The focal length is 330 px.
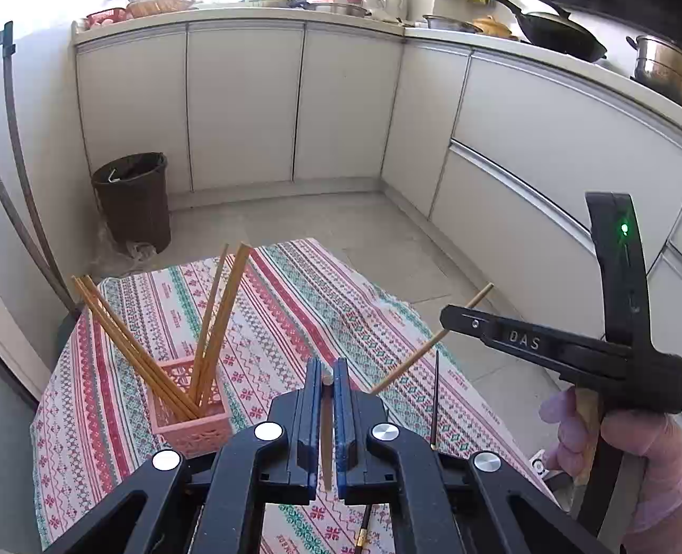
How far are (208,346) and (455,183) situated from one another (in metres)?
0.951

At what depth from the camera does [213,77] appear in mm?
895

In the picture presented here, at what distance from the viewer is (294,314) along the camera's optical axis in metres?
0.487

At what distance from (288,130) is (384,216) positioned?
0.526 meters

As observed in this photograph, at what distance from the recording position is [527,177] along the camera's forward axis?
734 mm

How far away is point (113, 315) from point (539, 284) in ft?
2.967

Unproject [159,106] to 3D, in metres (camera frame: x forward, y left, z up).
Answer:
(0.878, 0.614, 0.593)

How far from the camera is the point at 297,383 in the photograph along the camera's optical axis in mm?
406

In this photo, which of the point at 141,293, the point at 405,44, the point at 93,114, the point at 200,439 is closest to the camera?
the point at 200,439

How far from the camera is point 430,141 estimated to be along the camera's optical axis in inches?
42.08

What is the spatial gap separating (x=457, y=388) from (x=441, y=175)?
82.9 cm

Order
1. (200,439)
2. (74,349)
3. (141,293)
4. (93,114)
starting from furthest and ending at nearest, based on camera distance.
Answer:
(93,114)
(141,293)
(74,349)
(200,439)

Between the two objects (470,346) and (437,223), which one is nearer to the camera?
(470,346)

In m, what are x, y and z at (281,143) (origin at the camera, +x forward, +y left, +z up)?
(1.168, 0.223, 0.514)

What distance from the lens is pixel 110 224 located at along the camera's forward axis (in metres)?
0.837

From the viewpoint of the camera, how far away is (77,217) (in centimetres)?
77.4

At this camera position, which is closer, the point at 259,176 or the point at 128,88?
the point at 128,88

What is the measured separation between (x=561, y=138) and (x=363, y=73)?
0.790 metres

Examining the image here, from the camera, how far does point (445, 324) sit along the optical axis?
24.8cm

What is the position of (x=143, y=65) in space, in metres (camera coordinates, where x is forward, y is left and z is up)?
(0.760, 0.639, 0.707)

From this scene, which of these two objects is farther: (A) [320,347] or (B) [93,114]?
(B) [93,114]

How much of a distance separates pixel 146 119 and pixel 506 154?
3.776 feet

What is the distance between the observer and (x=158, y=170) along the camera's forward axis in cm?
82.2
